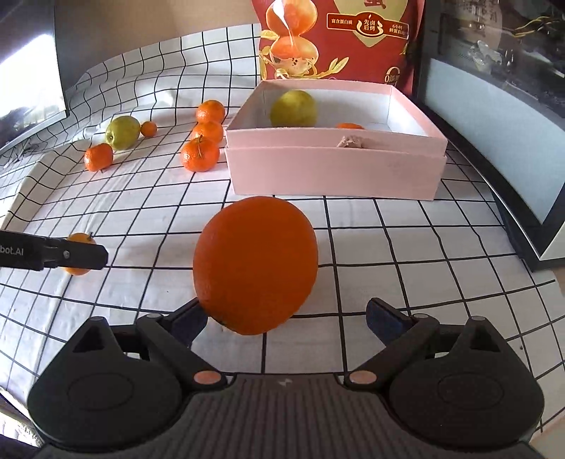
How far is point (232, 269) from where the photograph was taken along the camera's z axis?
0.094 m

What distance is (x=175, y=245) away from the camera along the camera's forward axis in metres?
0.208

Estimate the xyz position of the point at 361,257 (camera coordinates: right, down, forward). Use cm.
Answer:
(5.7, 1.5, 19.0)

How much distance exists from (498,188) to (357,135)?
0.531ft

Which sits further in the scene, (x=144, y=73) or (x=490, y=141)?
(x=144, y=73)

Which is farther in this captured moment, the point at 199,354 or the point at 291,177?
the point at 291,177

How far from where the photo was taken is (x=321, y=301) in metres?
0.167

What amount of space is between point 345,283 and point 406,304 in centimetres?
4.5

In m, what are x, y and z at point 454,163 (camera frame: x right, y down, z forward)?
(0.223, -0.098, 0.285)

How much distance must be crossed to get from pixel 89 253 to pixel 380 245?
213 millimetres

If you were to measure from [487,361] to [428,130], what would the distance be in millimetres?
240

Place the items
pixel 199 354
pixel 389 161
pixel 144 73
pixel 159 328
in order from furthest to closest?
pixel 144 73, pixel 389 161, pixel 199 354, pixel 159 328

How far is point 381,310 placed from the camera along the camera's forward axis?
0.103 metres

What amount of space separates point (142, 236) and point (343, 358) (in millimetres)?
197

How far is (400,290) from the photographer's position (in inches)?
6.59

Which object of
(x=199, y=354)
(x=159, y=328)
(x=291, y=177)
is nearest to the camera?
(x=159, y=328)

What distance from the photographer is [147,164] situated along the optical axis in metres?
0.315

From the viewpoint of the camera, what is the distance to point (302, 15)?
0.897ft

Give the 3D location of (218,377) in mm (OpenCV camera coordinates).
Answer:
(-16, 34, 55)

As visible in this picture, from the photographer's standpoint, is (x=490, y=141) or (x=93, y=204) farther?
(x=93, y=204)

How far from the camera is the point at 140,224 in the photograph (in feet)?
0.752

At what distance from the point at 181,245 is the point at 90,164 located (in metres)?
0.242

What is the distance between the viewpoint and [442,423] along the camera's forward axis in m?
0.036
